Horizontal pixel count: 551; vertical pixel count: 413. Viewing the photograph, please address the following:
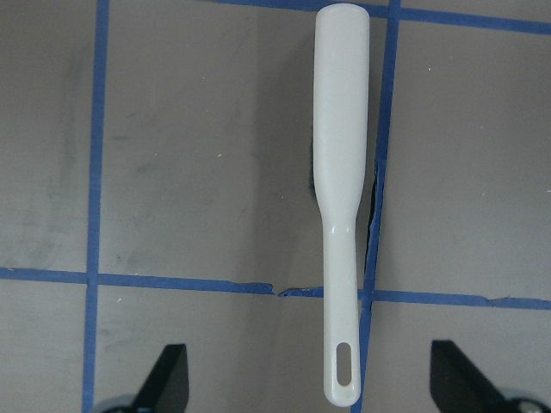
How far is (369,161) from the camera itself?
33.6cm

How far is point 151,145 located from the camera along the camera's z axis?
0.328 metres

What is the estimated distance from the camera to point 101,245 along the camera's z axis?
335mm

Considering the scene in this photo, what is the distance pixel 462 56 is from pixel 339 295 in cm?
22.3

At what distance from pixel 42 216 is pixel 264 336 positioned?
21.4 centimetres

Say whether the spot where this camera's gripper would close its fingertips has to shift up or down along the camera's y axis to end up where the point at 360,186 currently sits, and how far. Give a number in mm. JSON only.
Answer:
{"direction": "up", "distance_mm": 73}

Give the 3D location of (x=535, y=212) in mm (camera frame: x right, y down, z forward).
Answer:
(222, 8, 346)

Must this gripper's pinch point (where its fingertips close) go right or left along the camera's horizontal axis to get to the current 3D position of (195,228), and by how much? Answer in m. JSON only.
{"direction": "left", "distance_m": 0.083}

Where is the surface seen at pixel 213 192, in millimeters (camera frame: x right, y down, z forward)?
(-57, -10, 334)

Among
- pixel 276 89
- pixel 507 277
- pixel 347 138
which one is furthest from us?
pixel 507 277

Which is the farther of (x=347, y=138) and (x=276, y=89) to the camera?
(x=276, y=89)

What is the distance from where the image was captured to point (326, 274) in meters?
0.282

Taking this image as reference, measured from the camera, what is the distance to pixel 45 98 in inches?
12.63

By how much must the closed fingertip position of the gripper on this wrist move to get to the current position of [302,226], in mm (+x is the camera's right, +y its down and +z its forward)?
(8, -40, 181)

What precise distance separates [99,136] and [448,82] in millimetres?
293

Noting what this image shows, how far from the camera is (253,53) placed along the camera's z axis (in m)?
0.324

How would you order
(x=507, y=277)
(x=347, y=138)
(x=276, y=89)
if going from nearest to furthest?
(x=347, y=138) < (x=276, y=89) < (x=507, y=277)

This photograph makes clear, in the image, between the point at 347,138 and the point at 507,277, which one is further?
the point at 507,277

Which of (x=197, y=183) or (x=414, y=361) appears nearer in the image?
(x=197, y=183)

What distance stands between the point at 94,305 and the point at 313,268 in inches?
7.51

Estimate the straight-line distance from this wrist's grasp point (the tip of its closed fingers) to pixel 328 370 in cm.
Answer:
12.1

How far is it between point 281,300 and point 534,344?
0.765 ft

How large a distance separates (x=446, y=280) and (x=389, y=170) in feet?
0.362

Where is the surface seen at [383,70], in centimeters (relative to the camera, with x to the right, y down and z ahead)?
(8.5, -11.1, 32.9)

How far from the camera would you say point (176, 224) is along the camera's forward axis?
1.102 ft

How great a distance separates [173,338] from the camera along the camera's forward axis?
0.346 m

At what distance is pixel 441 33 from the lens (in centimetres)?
32.7
